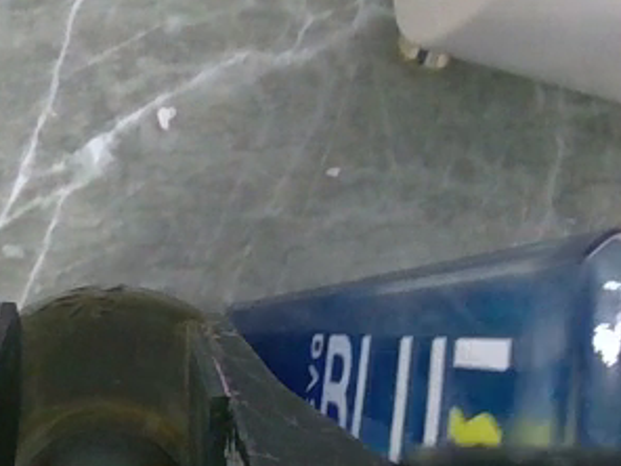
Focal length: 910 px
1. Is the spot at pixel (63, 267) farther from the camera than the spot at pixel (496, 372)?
Yes
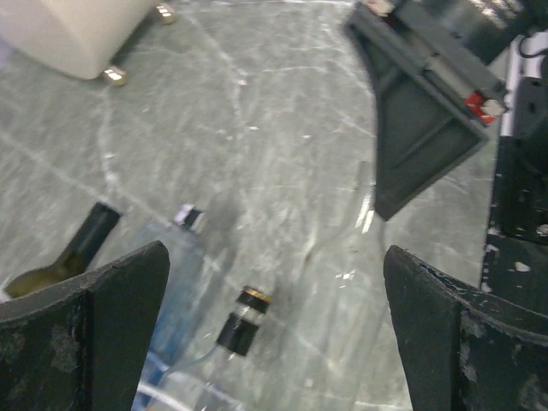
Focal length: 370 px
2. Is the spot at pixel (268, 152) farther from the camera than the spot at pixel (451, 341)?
Yes
